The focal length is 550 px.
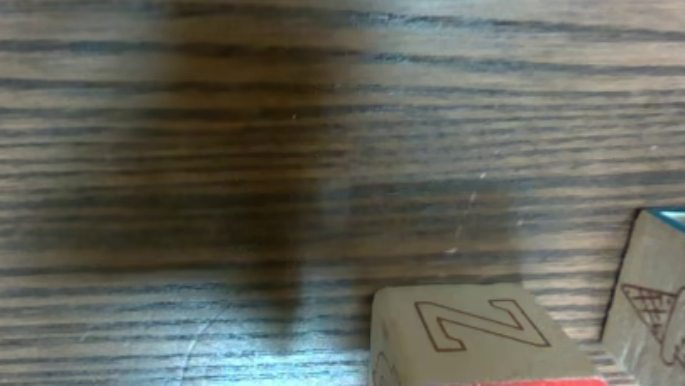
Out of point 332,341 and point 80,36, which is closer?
point 80,36

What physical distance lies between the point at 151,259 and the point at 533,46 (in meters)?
0.075

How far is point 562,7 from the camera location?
0.092 metres

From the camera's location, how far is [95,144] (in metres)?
0.090

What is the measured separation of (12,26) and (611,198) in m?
0.105

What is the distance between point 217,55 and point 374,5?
2.6cm

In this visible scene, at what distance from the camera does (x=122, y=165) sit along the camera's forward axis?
0.300ft

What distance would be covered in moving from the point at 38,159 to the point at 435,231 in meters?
0.070

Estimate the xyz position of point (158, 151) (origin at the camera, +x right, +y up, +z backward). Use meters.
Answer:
(-0.031, 0.007, -0.092)

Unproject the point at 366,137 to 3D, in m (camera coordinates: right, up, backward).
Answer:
(0.004, 0.009, -0.095)

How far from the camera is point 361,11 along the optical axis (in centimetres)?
8.9

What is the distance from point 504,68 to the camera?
0.308 feet

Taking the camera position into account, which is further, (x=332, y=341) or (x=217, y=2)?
(x=332, y=341)

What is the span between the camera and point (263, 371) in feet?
0.350

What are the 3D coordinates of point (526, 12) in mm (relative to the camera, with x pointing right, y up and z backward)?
(29, 29, -92)

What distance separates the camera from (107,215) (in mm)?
94

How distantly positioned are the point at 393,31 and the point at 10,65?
2.37 inches

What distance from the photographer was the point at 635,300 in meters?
0.103

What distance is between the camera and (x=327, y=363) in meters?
0.108

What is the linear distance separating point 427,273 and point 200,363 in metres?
0.047
